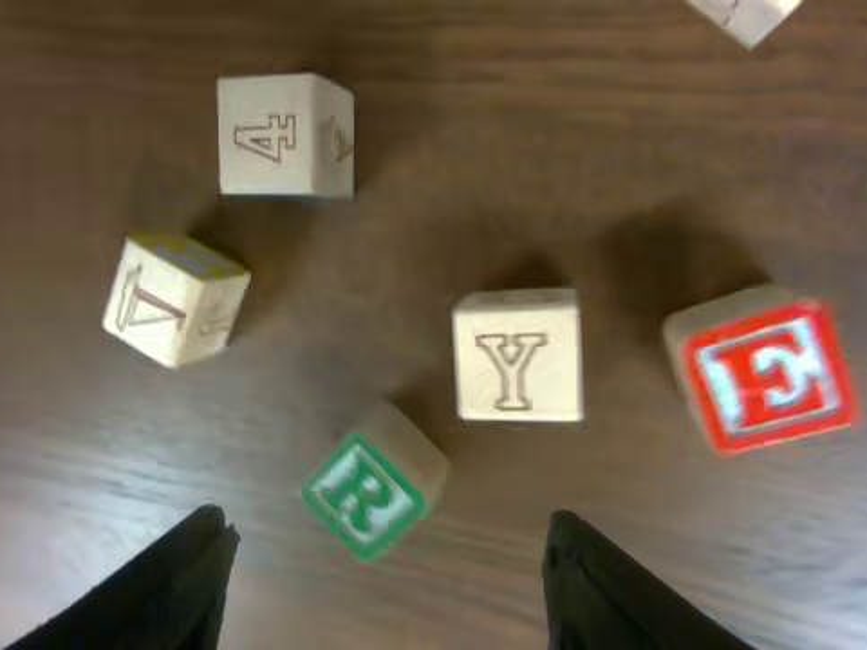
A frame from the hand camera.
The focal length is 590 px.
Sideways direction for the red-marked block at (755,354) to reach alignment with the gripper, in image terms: left.
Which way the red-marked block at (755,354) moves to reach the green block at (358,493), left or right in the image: left.
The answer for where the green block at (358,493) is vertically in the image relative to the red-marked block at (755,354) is down.
